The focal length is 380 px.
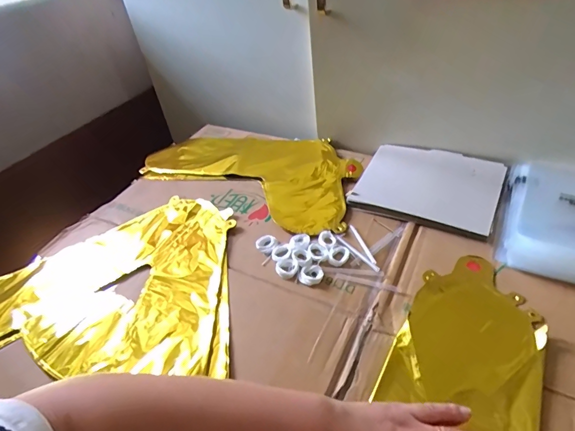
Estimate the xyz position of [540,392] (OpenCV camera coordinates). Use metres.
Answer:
(0.233, 0.163, 0.353)

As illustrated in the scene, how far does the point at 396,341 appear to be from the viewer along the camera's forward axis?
1.315 feet

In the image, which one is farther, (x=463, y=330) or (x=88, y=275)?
(x=88, y=275)

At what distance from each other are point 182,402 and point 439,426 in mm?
218

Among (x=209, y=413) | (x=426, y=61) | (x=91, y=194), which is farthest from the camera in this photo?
(x=91, y=194)

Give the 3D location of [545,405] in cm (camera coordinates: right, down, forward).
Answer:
(23.4, 17.2, 34.6)

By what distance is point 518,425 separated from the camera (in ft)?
1.105

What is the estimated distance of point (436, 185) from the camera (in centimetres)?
59.0

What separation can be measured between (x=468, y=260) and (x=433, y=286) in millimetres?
73

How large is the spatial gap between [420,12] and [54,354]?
68.4 cm

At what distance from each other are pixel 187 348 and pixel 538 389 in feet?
1.153

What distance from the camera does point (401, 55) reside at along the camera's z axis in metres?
0.623

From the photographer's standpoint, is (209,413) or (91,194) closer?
(209,413)

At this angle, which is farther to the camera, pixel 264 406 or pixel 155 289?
pixel 155 289

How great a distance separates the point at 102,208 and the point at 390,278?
496 millimetres

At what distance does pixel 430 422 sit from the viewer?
1.092ft

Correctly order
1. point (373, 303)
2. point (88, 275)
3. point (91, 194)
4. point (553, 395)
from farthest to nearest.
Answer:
point (91, 194) → point (88, 275) → point (373, 303) → point (553, 395)

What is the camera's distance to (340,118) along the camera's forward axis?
692 millimetres

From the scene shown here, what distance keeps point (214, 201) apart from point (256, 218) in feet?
0.292

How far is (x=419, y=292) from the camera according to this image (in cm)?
44.7

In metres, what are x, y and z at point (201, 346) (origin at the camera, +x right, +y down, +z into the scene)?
(-0.096, 0.146, 0.425)

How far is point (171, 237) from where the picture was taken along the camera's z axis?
0.562 m

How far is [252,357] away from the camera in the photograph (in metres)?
0.407
